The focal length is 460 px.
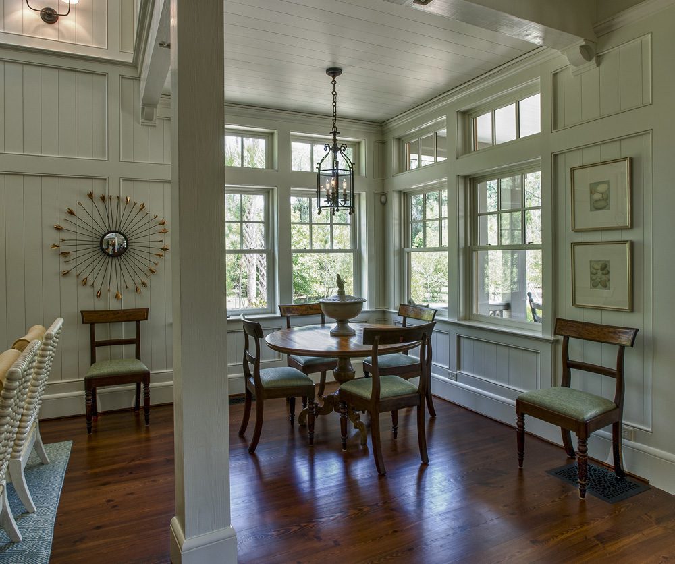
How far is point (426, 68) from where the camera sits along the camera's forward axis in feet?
12.3

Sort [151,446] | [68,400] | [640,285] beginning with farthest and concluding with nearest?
[68,400] > [151,446] > [640,285]

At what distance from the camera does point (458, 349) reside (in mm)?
4270

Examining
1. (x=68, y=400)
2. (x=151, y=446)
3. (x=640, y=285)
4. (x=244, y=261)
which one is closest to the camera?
(x=640, y=285)

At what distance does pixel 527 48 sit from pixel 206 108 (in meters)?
2.68

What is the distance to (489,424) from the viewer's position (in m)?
3.74

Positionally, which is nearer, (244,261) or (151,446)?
(151,446)

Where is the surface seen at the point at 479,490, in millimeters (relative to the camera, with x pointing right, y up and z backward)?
(823, -1207, -2678)

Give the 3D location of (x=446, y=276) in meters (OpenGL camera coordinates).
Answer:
(1.08, 0.06, -4.59)

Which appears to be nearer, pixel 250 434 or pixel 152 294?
pixel 250 434

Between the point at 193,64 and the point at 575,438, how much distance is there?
3.30m

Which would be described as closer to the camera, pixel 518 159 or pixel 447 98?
pixel 518 159

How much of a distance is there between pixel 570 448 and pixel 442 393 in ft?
4.89

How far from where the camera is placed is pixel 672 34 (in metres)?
2.61

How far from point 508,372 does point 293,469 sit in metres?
1.90

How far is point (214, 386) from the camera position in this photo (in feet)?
6.18

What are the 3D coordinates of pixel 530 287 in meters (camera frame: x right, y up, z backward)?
(1.53, -0.05, -3.68)

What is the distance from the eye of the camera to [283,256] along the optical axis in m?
4.82

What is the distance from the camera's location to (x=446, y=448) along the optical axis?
3293mm

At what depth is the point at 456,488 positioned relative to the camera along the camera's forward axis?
8.87ft

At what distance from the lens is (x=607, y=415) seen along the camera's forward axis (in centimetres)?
268

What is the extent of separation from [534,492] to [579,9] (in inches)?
116

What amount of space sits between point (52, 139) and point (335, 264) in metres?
2.91
